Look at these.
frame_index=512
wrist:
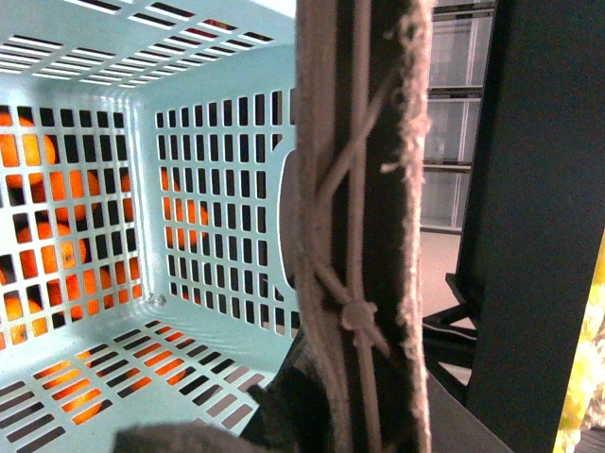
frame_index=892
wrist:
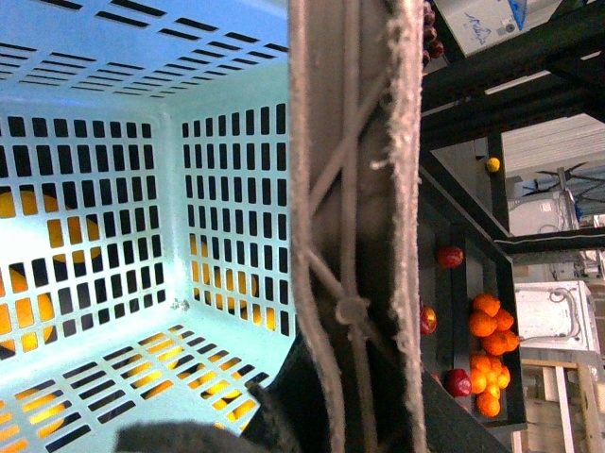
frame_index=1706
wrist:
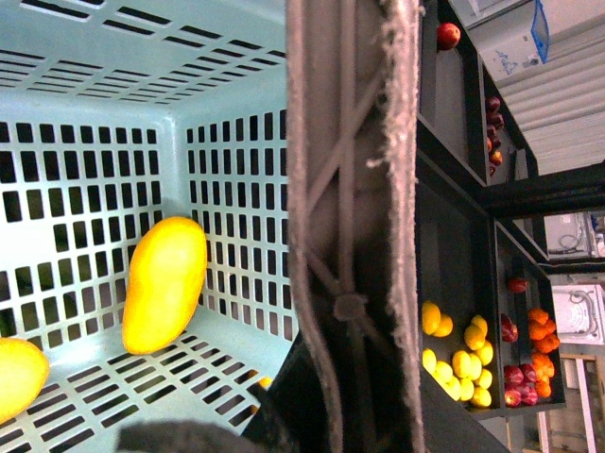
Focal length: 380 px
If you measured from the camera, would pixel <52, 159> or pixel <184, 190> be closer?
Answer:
pixel <52, 159>
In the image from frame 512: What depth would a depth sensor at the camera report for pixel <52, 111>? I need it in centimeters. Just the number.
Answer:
27.8
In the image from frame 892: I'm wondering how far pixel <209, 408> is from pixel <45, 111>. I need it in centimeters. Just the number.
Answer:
23.9
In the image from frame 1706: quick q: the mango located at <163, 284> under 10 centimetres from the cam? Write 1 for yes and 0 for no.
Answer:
0
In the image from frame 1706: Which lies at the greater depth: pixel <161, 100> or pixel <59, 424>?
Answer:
pixel <161, 100>
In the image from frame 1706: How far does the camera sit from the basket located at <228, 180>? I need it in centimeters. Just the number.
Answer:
31.4
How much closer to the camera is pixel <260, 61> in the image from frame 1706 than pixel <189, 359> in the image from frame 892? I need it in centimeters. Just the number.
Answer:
7.9
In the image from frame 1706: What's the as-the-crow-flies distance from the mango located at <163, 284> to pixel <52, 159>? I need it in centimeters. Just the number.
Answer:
12.2
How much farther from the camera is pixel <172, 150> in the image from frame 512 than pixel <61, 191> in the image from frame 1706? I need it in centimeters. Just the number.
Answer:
4.8
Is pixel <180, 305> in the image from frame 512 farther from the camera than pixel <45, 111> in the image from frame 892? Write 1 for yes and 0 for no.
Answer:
1
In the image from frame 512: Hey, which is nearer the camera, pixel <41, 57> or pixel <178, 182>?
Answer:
pixel <41, 57>
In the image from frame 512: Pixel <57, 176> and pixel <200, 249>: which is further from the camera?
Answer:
pixel <200, 249>
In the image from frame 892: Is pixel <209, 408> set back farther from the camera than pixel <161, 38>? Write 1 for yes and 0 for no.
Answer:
1
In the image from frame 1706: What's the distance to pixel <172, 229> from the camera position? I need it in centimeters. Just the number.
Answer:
30.7
